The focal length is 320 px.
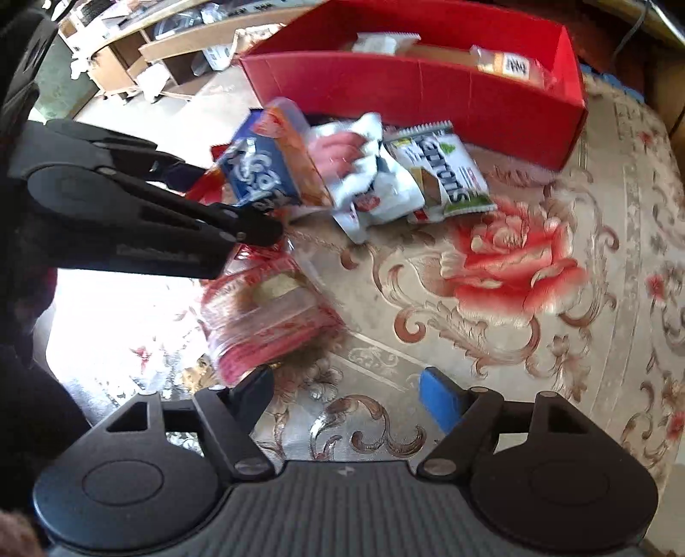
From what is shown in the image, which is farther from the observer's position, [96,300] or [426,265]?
[96,300]

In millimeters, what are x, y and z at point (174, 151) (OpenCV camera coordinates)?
(-188, -161, 288)

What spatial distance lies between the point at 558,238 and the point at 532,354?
8.2 centimetres

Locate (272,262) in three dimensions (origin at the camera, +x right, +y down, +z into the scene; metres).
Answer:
(-0.040, -0.020, 0.172)

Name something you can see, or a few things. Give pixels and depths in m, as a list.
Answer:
- floral tablecloth [535, 342]: 0.159 m

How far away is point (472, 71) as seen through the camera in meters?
0.153

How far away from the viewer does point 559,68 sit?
199 millimetres

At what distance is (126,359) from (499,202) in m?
0.304

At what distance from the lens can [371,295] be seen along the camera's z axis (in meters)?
0.190

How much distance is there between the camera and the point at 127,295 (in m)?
0.230

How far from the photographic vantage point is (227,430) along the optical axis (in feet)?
0.225

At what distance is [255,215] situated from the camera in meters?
0.156

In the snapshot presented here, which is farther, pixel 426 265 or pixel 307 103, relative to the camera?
pixel 307 103

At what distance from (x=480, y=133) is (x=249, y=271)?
0.188 m

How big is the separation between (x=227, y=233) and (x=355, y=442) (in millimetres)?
126

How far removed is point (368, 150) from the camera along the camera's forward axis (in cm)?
21.0

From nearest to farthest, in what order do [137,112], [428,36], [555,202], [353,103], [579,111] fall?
[579,111]
[555,202]
[353,103]
[428,36]
[137,112]

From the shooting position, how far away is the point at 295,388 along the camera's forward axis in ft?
0.591
